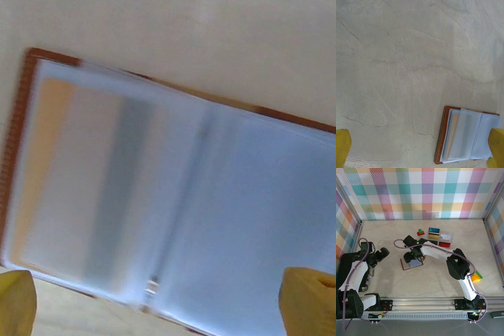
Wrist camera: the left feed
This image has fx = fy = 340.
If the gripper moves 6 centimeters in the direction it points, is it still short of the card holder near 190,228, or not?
Nope.
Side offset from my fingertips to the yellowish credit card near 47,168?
For the yellowish credit card near 47,168: 4.8 centimeters to the left.
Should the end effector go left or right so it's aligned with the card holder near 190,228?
Right!
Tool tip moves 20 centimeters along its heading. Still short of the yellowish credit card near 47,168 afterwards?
Nope.
